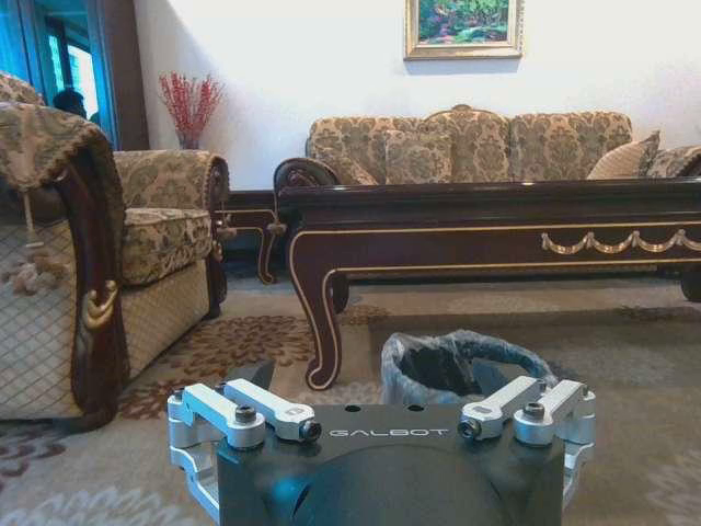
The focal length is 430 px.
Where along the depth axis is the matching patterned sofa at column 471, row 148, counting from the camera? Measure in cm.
272.1 cm
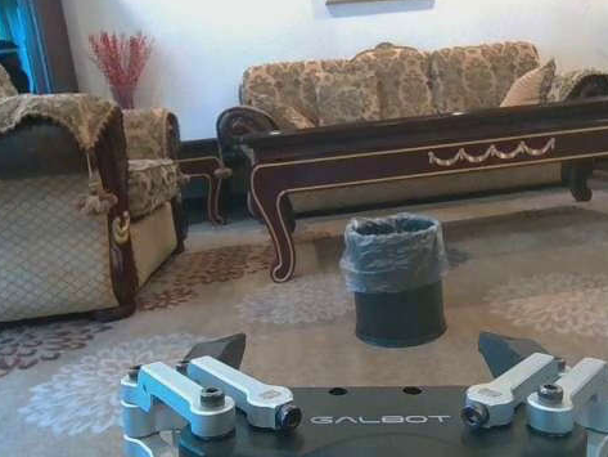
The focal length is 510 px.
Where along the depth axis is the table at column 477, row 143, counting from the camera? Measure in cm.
171.0 cm
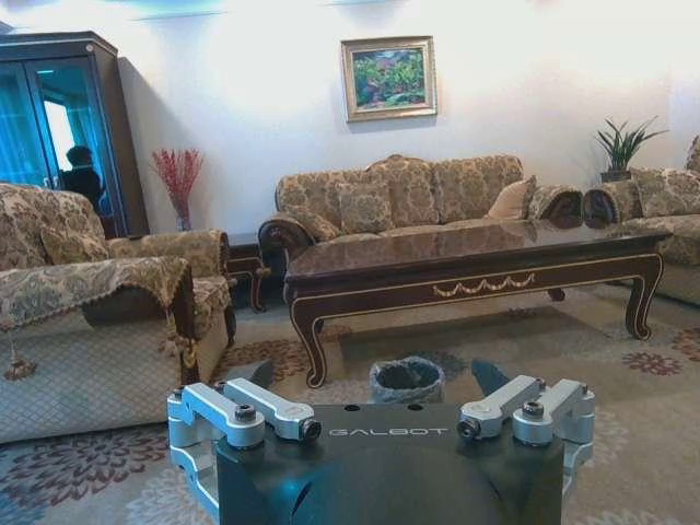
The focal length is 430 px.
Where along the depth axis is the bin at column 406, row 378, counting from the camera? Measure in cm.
143.3 cm
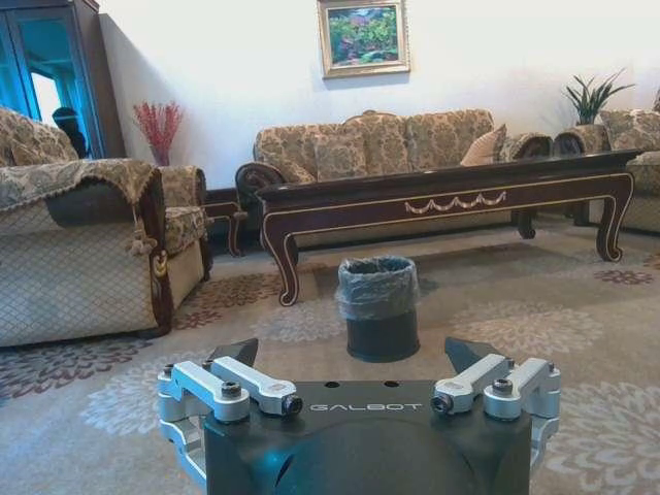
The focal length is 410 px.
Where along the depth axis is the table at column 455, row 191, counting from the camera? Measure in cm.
175.7 cm
